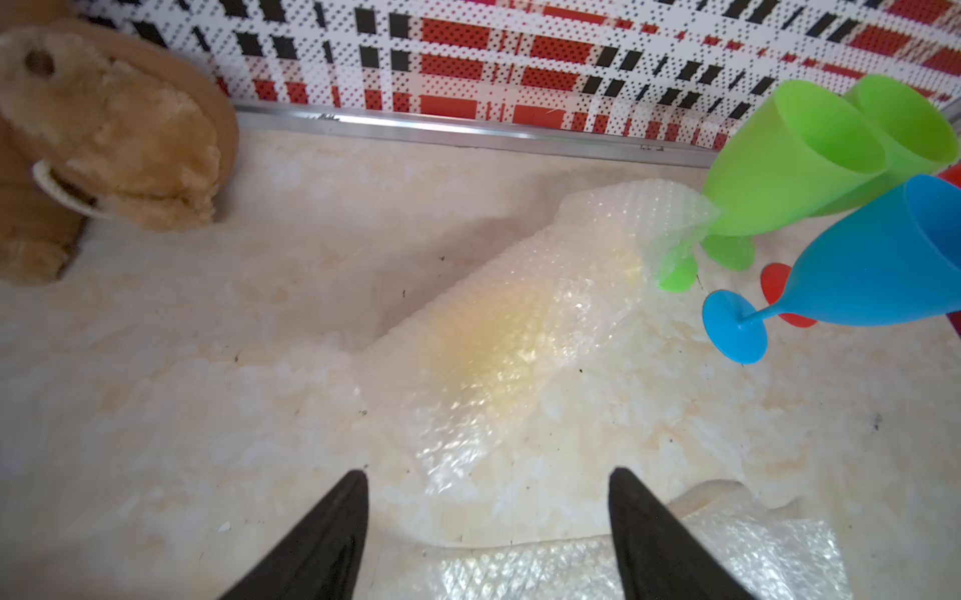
Input: Can you tell which is nearer the fingertips, the yellow wrapped goblet at (509,332) or the blue goblet at (875,265)?
Output: yellow wrapped goblet
